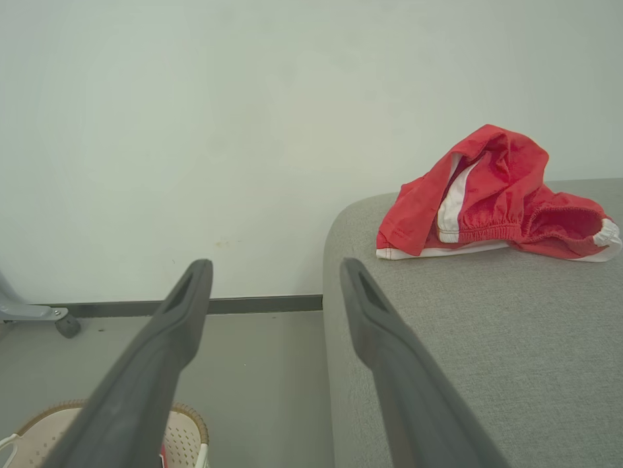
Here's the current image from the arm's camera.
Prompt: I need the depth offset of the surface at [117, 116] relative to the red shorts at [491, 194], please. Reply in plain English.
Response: Taking the red shorts at [491, 194] as the reference, the surface at [117, 116] is farther away by 25.1 cm.

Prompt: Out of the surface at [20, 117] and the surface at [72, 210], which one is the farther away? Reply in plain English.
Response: Between the surface at [72, 210] and the surface at [20, 117], the one that lies farther from the camera is the surface at [72, 210].

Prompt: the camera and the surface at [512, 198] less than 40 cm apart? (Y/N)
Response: Y

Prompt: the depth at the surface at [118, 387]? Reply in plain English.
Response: The depth of the surface at [118, 387] is 6.2 cm.

